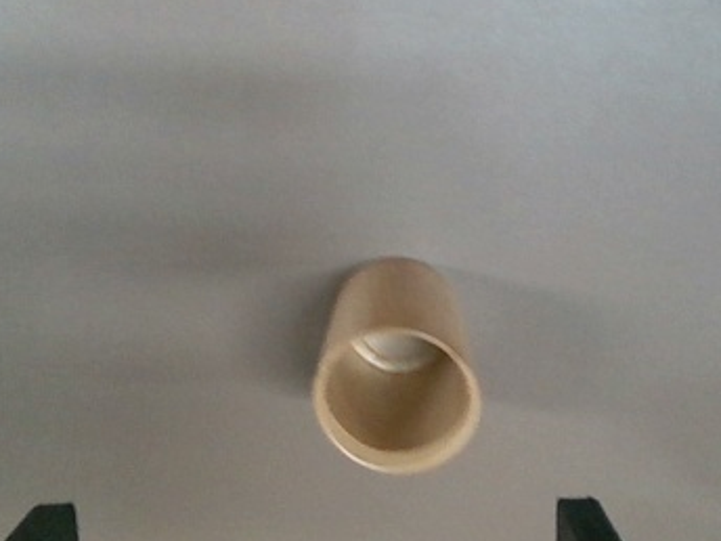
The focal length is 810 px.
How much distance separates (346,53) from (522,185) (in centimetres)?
13.5

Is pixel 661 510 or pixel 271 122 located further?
pixel 661 510

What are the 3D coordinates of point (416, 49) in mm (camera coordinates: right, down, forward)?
(33, -133, 478)

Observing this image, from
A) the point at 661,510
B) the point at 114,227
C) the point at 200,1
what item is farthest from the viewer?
the point at 661,510

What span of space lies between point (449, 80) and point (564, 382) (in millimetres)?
211

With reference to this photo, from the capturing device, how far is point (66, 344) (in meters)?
0.549

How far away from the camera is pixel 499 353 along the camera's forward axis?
532 mm

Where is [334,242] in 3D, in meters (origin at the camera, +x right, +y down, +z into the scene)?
(-0.016, -0.018, 0.516)

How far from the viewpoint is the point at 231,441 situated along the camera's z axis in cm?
56.2

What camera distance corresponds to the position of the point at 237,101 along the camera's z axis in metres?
0.493

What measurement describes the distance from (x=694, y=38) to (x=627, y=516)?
31.9cm

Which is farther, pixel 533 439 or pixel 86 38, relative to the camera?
pixel 533 439

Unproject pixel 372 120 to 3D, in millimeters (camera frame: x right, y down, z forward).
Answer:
(7, -92, 492)

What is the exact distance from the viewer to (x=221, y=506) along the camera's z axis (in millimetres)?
578

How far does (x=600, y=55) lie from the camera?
47.2cm

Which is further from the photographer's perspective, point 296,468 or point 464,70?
point 296,468

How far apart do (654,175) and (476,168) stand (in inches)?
4.30

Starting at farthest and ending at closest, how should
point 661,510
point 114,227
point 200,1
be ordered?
point 661,510, point 114,227, point 200,1

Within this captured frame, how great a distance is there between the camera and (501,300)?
0.521m

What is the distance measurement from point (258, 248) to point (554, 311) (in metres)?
0.193

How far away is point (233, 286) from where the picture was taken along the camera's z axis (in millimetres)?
529

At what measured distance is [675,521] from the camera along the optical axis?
560 millimetres

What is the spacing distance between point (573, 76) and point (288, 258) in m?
0.209
